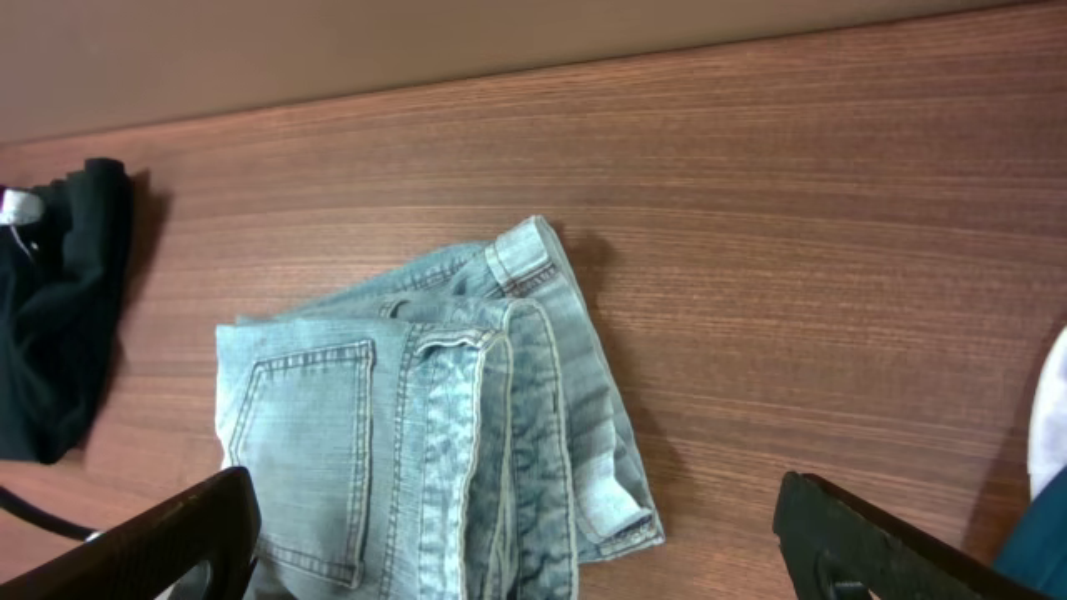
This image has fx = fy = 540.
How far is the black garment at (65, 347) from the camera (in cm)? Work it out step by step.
True span ≈ 24.4 cm
Edge pixels: (65, 180), (65, 450)
Apparent span = 450 - 180 = 270 px
Depth = focal length × true span / apparent span = 540 × 24.4 / 270 = 48.8 cm
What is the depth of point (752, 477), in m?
0.28
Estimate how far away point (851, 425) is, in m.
0.27
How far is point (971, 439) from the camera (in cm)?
24.7
